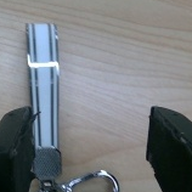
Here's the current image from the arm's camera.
**What's the depth of the snap hook at column 87, row 189 in this frame, in cm? Leave out the unit.**
16.2

**What's the depth of the keychain strap at column 44, row 89 in this frame, in cm? Leave out the unit.**
14.3

**What's the depth of the surface at column 54, row 90 in this frame, in cm? Leave out the unit.**
14.5

